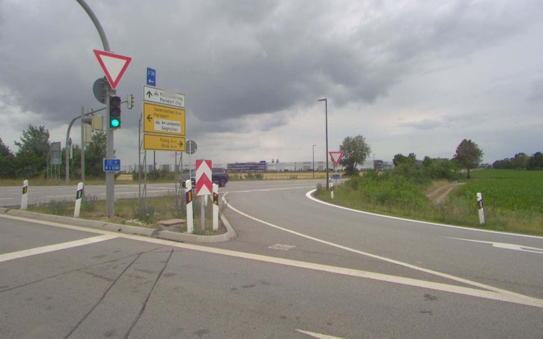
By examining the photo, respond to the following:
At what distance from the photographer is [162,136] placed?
41.6 feet

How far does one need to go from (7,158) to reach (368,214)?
135 ft

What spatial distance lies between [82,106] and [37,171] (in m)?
30.7

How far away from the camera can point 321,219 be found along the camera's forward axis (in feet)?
34.8

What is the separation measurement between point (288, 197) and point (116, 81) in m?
13.9

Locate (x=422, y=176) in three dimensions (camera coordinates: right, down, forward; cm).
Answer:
(2915, 130, 6718)

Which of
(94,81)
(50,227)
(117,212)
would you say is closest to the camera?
(50,227)

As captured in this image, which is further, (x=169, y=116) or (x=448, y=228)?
(x=169, y=116)

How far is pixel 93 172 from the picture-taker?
38594 millimetres

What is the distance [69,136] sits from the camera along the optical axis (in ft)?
95.8

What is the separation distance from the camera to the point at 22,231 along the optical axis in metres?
7.48

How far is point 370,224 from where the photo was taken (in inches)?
397

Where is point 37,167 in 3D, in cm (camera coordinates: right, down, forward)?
(-2706, -16, 3767)

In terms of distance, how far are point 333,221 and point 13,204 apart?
12.4 meters

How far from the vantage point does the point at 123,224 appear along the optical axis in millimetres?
8098

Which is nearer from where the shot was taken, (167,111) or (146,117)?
(146,117)

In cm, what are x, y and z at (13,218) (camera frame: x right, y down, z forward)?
(-746, 136, 942)

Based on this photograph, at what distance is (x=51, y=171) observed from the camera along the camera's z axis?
3725 cm

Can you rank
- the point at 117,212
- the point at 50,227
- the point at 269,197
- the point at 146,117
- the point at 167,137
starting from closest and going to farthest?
the point at 50,227 < the point at 117,212 < the point at 146,117 < the point at 167,137 < the point at 269,197

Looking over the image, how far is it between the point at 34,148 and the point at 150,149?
115ft

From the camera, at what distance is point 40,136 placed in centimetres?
3973

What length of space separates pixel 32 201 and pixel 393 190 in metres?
17.9

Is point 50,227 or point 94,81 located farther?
point 94,81
